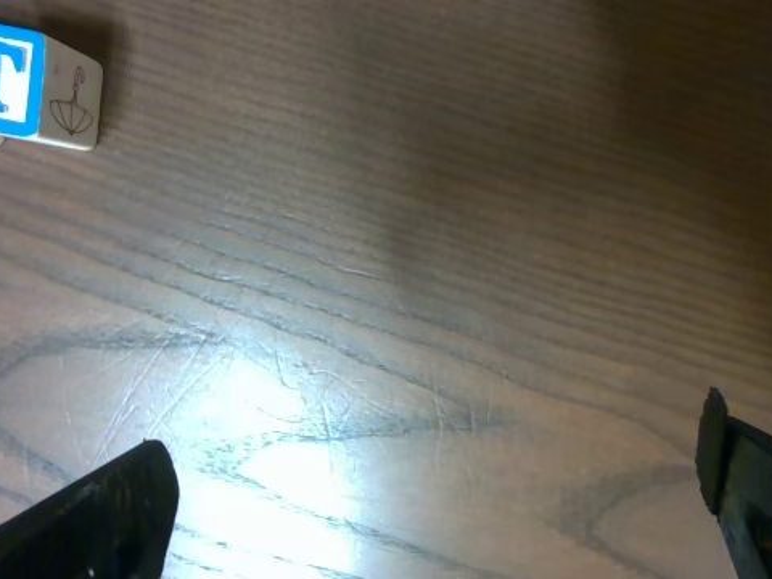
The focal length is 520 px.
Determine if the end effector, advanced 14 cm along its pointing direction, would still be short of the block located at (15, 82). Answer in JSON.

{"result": false}

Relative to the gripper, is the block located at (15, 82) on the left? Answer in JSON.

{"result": true}

